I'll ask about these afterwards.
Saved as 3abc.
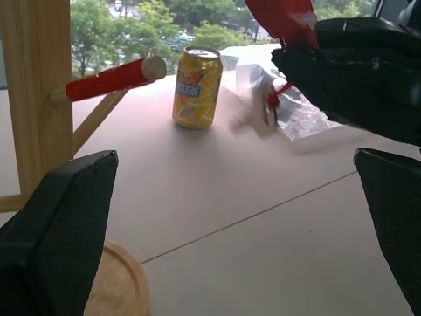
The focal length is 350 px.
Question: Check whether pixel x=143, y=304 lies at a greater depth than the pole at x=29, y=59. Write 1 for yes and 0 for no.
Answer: 1

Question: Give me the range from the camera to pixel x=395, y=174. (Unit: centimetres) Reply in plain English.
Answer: The distance from the camera to pixel x=395, y=174 is 8.2 centimetres.

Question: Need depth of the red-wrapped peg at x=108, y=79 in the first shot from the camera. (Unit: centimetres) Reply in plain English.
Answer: The z-distance from the camera to the red-wrapped peg at x=108, y=79 in the first shot is 14.5 centimetres.

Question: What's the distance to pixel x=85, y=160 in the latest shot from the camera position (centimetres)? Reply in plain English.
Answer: The camera sees pixel x=85, y=160 in the latest shot at a depth of 8.8 centimetres.

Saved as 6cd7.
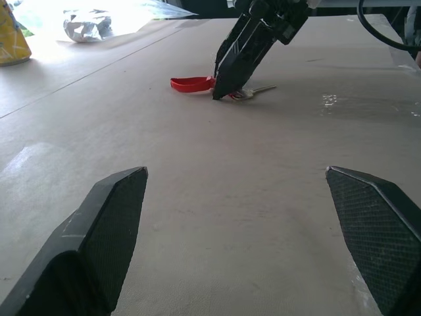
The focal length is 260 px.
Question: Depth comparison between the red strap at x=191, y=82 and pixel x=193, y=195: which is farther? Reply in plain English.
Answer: Of the red strap at x=191, y=82 and pixel x=193, y=195, the one farther from the camera is the red strap at x=191, y=82.

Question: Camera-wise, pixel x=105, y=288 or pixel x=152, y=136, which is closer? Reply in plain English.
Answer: Of pixel x=105, y=288 and pixel x=152, y=136, nearest the camera position is pixel x=105, y=288.

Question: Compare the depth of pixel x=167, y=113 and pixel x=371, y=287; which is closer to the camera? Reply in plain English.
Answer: Of pixel x=371, y=287 and pixel x=167, y=113, the one nearer the lens is pixel x=371, y=287.

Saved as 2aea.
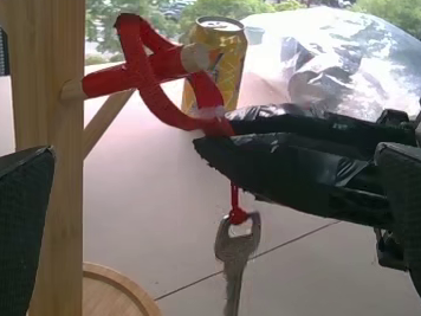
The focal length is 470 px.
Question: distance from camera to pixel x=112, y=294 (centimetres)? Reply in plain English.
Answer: Relative to the camera, pixel x=112, y=294 sits at a depth of 29.2 centimetres.

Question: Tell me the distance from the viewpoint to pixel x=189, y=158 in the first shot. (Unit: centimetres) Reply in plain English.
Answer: Pixel x=189, y=158 in the first shot is at a depth of 43.9 centimetres.

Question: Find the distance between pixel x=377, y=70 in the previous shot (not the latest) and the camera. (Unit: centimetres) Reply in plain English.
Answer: The camera is separated from pixel x=377, y=70 in the previous shot (not the latest) by 29.1 centimetres.

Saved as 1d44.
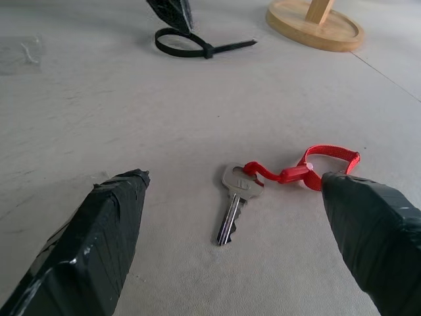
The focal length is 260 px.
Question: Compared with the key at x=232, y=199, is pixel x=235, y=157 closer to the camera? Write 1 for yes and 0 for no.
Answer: 0

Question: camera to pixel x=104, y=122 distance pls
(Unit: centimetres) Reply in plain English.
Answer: Seen from the camera, pixel x=104, y=122 lies at a depth of 16.1 centimetres.

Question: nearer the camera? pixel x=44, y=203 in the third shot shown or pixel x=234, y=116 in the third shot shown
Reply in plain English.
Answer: Of the two, pixel x=44, y=203 in the third shot shown and pixel x=234, y=116 in the third shot shown, the one nearest the camera is pixel x=44, y=203 in the third shot shown.

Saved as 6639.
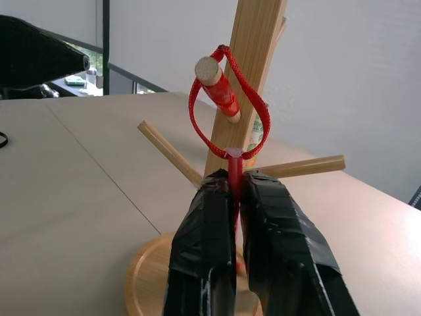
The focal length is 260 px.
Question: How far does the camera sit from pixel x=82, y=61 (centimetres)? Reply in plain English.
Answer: The distance from the camera to pixel x=82, y=61 comes out to 11.4 centimetres.

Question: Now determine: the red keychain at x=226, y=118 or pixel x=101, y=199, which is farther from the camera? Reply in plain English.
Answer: Comparing the red keychain at x=226, y=118 with pixel x=101, y=199, the object at greater depth is pixel x=101, y=199.

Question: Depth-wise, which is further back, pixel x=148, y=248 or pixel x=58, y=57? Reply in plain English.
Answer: Out of pixel x=148, y=248 and pixel x=58, y=57, the one further from the camera is pixel x=148, y=248.

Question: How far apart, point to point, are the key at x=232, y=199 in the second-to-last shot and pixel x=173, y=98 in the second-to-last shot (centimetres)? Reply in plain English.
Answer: The vector from the key at x=232, y=199 in the second-to-last shot to pixel x=173, y=98 in the second-to-last shot has a length of 9.0 centimetres.

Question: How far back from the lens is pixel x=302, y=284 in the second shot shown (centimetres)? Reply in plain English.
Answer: The camera depth at pixel x=302, y=284 in the second shot shown is 11.0 centimetres.

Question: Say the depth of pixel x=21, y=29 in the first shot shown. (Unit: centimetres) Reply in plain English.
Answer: The estimated depth of pixel x=21, y=29 in the first shot shown from the camera is 14.8 centimetres.

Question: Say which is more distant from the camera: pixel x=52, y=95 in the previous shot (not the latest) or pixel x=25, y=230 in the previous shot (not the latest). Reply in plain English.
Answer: Comparing pixel x=25, y=230 in the previous shot (not the latest) and pixel x=52, y=95 in the previous shot (not the latest), the more distant object is pixel x=52, y=95 in the previous shot (not the latest).

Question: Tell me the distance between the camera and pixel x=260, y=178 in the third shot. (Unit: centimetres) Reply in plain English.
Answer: The image puts pixel x=260, y=178 in the third shot at a depth of 16.0 centimetres.

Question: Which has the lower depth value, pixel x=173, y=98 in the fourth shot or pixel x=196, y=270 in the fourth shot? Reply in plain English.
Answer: Depth-wise, of pixel x=173, y=98 in the fourth shot and pixel x=196, y=270 in the fourth shot, the nearer is pixel x=196, y=270 in the fourth shot.

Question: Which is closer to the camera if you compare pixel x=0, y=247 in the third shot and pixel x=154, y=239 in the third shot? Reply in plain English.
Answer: Comparing pixel x=0, y=247 in the third shot with pixel x=154, y=239 in the third shot, the nearer to the camera is pixel x=0, y=247 in the third shot.

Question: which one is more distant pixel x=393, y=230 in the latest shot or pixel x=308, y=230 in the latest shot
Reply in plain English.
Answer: Measured from the camera, the farther of pixel x=393, y=230 in the latest shot and pixel x=308, y=230 in the latest shot is pixel x=393, y=230 in the latest shot.

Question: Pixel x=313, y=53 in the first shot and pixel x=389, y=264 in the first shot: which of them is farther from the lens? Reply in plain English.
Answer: Of pixel x=313, y=53 in the first shot and pixel x=389, y=264 in the first shot, the one farther from the camera is pixel x=313, y=53 in the first shot.

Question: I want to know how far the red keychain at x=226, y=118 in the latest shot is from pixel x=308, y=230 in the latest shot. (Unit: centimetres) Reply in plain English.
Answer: The straight-line distance between the red keychain at x=226, y=118 in the latest shot and pixel x=308, y=230 in the latest shot is 8.0 centimetres.

